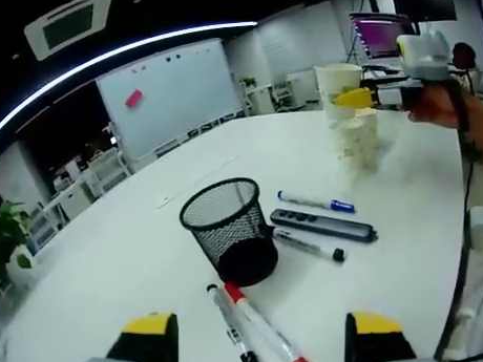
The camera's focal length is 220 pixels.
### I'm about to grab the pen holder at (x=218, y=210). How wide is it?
About 71 mm

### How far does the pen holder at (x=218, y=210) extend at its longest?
About 127 mm

